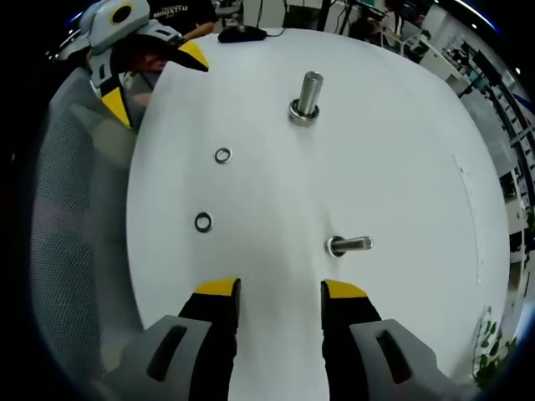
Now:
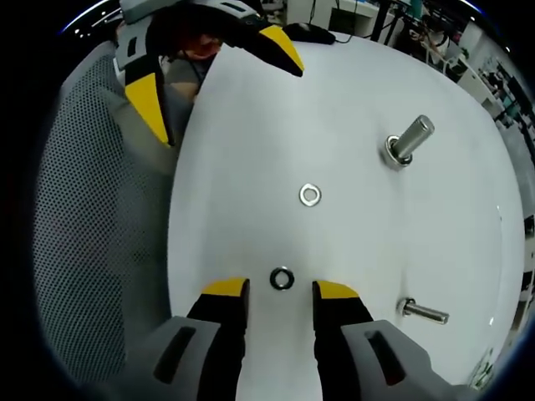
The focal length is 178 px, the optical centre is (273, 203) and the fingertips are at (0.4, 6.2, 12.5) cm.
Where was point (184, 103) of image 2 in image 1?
[140, 109]
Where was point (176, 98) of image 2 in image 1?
[135, 106]
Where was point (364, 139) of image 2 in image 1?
[275, 108]
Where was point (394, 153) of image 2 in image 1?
[300, 111]
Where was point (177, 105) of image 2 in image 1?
[135, 111]
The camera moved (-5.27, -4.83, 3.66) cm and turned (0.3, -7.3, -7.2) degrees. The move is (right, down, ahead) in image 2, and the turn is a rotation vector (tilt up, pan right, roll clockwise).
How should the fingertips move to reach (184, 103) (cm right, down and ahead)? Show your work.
Same point in image 1: (140, 109)
Lens distortion: too large to triangulate
Depth by eye ≈ 17.7 cm
Right of the camera ≈ -11.3 cm
Down from the camera ≈ -12.7 cm
From the fingertips = (right, down, depth) − fingertips = (-11.3, -12.7, 17.7) − (0.4, 6.2, 12.5) = (-11.7, -18.9, 5.2) cm
If I closed now, would that point be between the fingertips? no
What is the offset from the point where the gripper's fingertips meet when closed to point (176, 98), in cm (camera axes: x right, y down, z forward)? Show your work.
Same point in image 1: (135, 106)
Lens distortion: too large to triangulate
Depth by eye ≈ 16.5 cm
Right of the camera ≈ -11.9 cm
Down from the camera ≈ -13.0 cm
From the fingertips = (right, down, depth) − fingertips = (-11.9, -13.0, 16.5) − (0.4, 6.2, 12.5) = (-12.3, -19.2, 4.0) cm
If I closed now, would that point be between the fingertips? no
